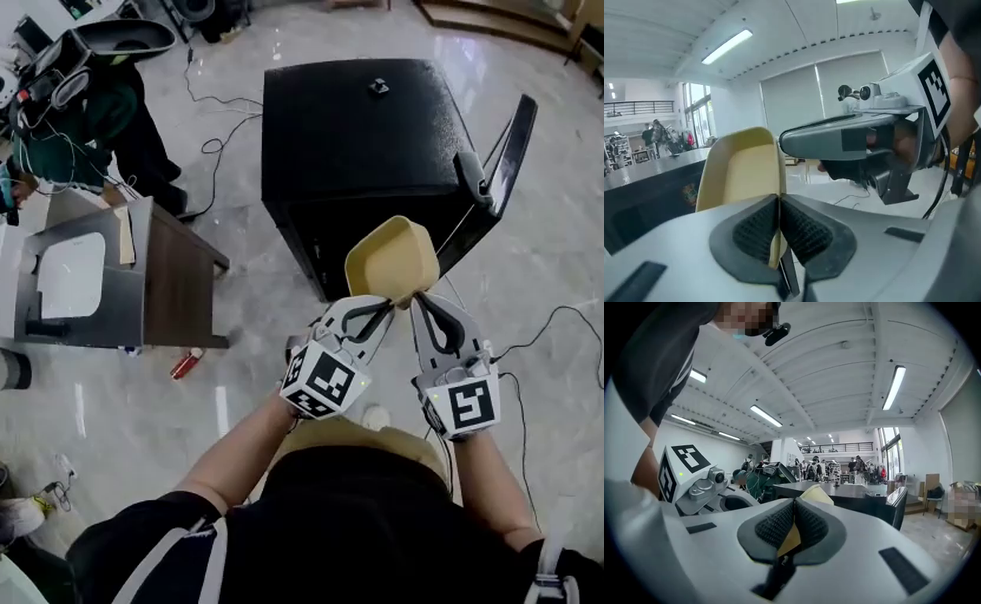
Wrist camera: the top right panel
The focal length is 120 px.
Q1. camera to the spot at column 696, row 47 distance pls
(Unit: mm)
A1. 1344

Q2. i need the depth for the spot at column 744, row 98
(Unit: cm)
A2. 350.8

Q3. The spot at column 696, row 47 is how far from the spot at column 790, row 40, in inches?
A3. 83.5

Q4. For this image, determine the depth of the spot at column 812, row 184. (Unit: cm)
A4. 206.2

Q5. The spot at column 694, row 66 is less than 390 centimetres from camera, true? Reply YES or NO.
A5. YES

